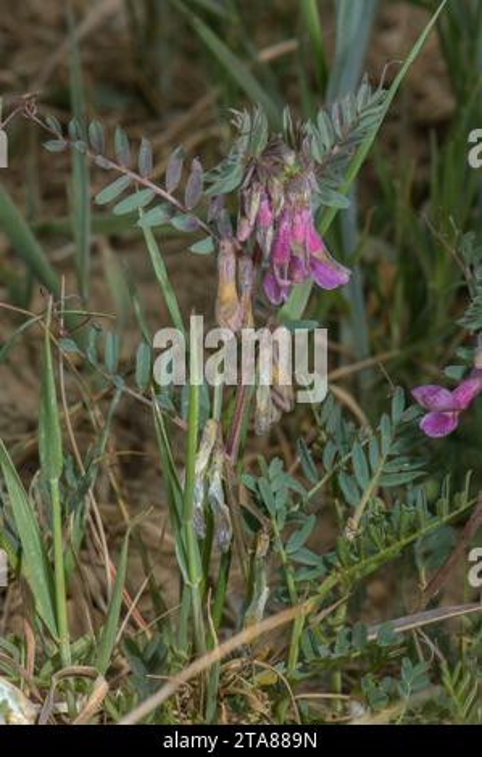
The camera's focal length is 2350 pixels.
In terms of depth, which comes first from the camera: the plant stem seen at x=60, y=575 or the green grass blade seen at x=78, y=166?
The plant stem is the nearer one.

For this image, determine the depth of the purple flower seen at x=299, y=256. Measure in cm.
51.6 centimeters.

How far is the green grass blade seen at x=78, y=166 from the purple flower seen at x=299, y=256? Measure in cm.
That's roughly 15.4 centimeters.

